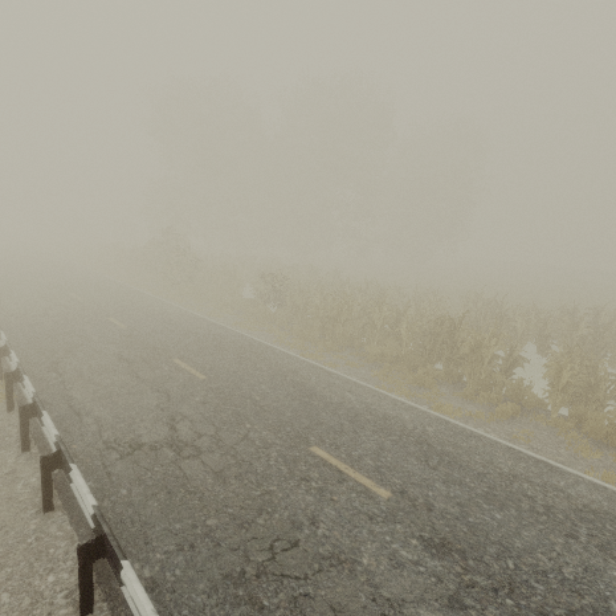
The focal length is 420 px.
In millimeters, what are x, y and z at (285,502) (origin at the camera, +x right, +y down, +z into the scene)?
(-346, 2876, 6291)

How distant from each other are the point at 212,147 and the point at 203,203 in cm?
532

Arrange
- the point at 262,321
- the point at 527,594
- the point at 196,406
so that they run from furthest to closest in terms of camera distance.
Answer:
1. the point at 262,321
2. the point at 196,406
3. the point at 527,594

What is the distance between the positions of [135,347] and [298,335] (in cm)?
596

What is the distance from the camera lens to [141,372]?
1091cm

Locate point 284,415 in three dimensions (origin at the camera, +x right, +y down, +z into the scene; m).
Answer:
(-0.53, 2.29, 9.09)

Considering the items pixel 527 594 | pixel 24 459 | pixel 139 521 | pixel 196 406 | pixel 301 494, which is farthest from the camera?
pixel 196 406

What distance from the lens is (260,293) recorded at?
20882 mm

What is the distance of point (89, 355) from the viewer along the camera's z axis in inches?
472

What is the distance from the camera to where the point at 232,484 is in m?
6.65

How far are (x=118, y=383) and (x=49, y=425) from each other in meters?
3.67

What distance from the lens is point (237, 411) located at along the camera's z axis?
911cm

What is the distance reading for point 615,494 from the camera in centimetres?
734

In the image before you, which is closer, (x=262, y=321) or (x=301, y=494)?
(x=301, y=494)

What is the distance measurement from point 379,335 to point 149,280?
59.3 ft

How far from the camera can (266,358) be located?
42.5 feet

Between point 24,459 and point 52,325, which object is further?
point 52,325

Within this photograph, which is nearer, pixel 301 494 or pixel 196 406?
pixel 301 494

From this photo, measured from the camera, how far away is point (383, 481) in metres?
6.98

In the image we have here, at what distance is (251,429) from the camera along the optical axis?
27.4 ft
